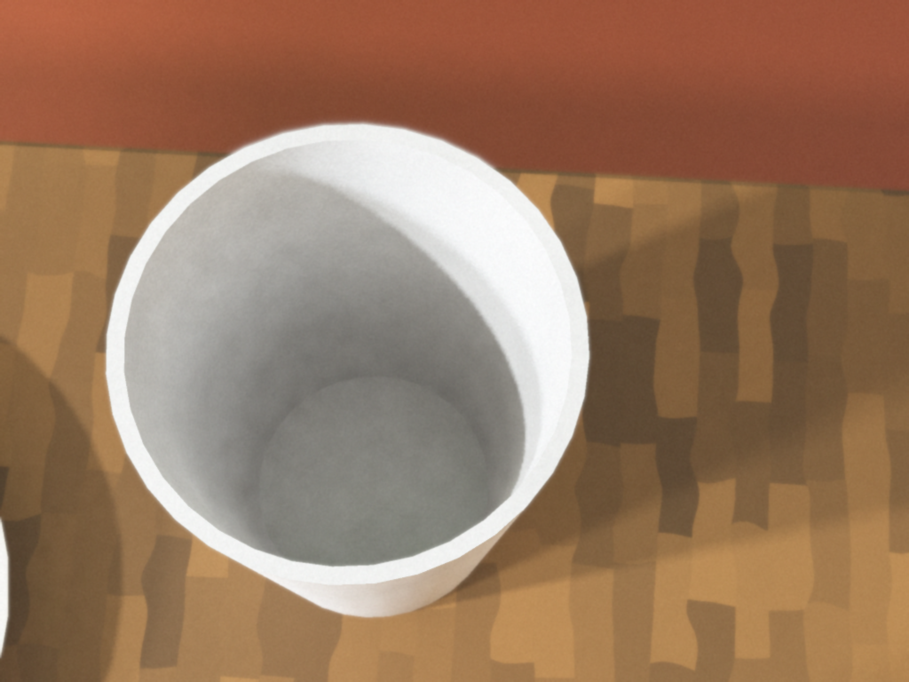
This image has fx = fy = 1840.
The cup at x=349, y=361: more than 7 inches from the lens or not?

Yes

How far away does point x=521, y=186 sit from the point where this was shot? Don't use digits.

Seventeen inches

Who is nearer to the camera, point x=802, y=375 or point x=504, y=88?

Point x=802, y=375

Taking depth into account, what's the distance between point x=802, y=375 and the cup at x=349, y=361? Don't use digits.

Four inches

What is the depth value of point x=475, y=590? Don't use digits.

Sixteen inches

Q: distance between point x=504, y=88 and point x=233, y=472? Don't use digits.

Thirty-two inches

